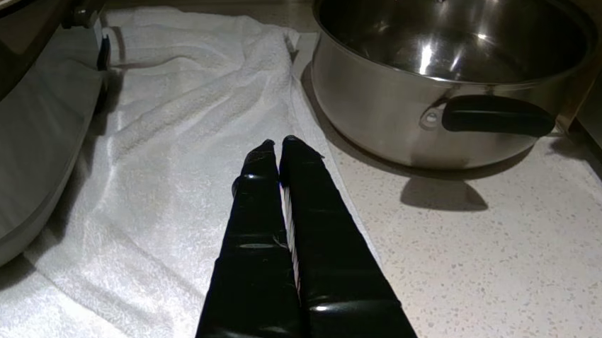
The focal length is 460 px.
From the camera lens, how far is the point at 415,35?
0.539 meters

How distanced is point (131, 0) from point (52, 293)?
438mm

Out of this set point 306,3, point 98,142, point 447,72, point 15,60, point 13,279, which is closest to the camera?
point 15,60

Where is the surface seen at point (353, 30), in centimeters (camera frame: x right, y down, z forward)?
(5.6, -15.3, 51.5)

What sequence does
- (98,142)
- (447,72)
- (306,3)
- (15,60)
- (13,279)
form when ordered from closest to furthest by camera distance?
1. (15,60)
2. (13,279)
3. (98,142)
4. (447,72)
5. (306,3)

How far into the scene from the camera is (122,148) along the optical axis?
422mm

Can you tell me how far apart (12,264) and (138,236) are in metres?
0.098

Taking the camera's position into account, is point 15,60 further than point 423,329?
No

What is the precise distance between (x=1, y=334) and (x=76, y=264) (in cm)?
6.8

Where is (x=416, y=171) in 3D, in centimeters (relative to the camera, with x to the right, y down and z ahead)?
(10.6, 0.3, 43.7)

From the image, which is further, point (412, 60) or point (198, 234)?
point (412, 60)

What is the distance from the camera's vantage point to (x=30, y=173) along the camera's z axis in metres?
0.286

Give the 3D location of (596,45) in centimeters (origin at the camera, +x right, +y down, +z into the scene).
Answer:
(23.2, -9.7, 38.7)

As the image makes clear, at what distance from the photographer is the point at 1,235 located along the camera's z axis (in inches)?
11.00

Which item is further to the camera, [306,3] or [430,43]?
[306,3]

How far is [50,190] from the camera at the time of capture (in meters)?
0.313

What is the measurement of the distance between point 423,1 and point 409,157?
22.1 cm

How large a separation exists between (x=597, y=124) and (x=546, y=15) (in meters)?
0.114

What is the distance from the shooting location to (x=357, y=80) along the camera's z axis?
391 mm

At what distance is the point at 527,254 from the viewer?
37.8cm

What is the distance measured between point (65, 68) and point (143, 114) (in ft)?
0.425

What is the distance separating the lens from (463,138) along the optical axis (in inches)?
15.25

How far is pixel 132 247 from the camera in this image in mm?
349
